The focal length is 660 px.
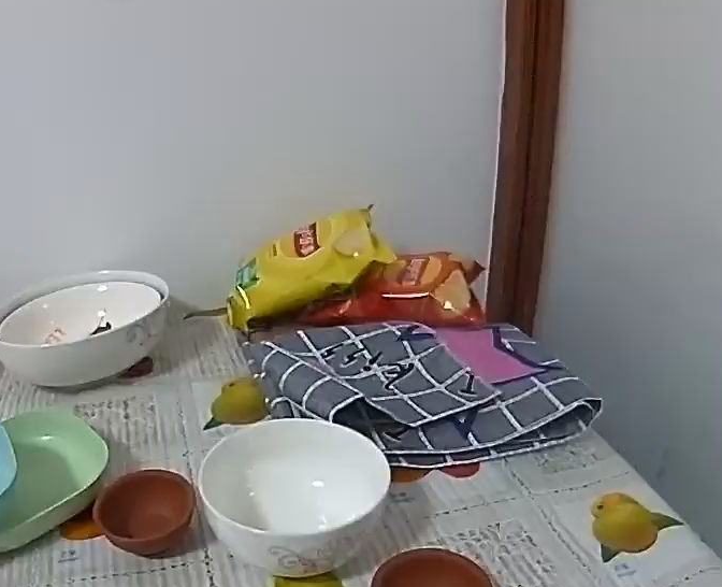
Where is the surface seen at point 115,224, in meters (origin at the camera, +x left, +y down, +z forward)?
(0.282, -0.092, 0.739)

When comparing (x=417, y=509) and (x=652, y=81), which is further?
(x=652, y=81)

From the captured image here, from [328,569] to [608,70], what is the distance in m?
0.619

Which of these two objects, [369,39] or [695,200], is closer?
[695,200]

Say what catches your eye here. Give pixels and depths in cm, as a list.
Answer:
- white bowl (292,497): 44.6 cm

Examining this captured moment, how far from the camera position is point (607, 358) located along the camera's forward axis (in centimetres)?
75.3

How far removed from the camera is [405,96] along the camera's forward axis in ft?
2.635

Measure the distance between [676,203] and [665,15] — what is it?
0.203 m

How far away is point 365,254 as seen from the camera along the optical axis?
684 mm

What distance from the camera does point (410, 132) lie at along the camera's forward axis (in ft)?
2.694

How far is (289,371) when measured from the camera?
539 millimetres

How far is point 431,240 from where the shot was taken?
884 mm

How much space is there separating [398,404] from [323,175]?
363 mm

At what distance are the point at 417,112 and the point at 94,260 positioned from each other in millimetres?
427

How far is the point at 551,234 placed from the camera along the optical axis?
33.24 inches

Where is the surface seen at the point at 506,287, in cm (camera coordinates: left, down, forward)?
(-19.8, -1.3, 89.9)

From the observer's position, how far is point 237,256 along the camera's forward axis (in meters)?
0.801

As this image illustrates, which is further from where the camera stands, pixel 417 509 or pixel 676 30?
pixel 676 30
